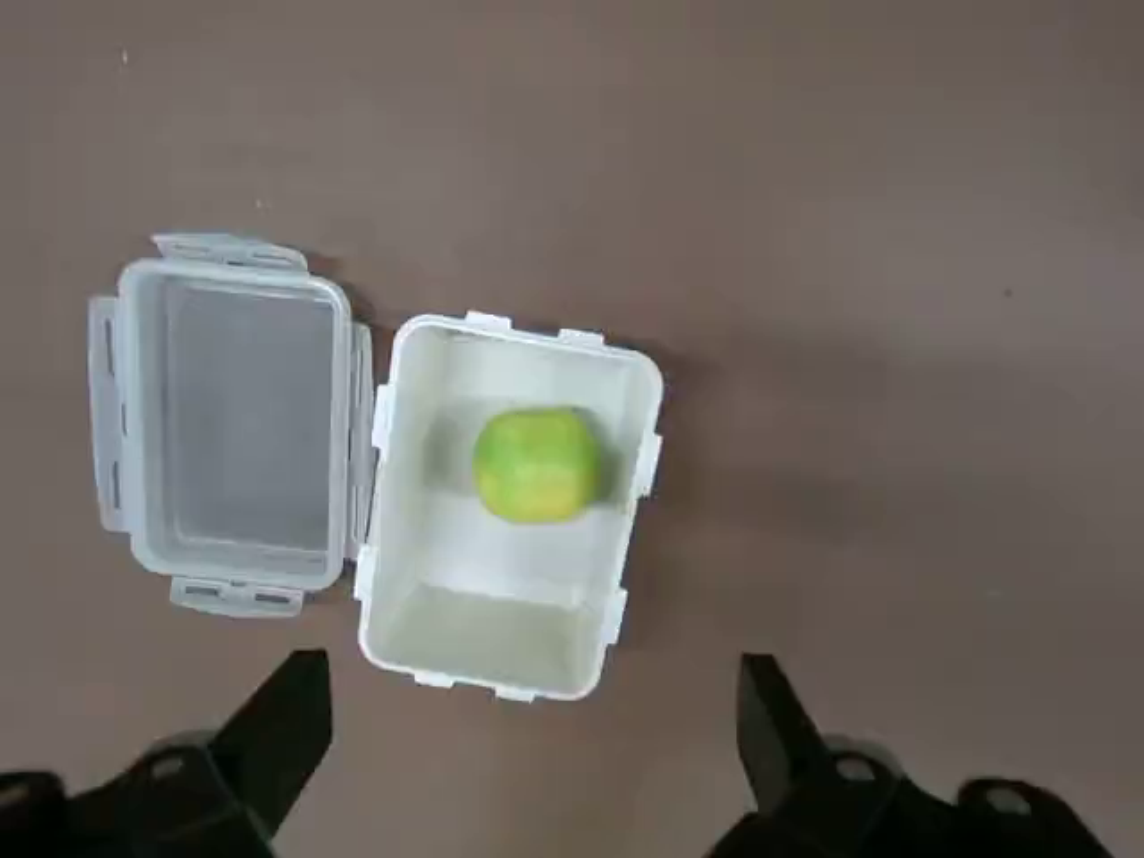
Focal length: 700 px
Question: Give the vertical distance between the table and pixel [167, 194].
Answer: It's 0.0 centimetres up.

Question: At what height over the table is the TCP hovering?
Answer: I'd estimate 34.0 centimetres.

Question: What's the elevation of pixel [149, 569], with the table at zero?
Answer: It's 2.4 centimetres up.

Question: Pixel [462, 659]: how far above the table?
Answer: Its height is 8.2 centimetres.

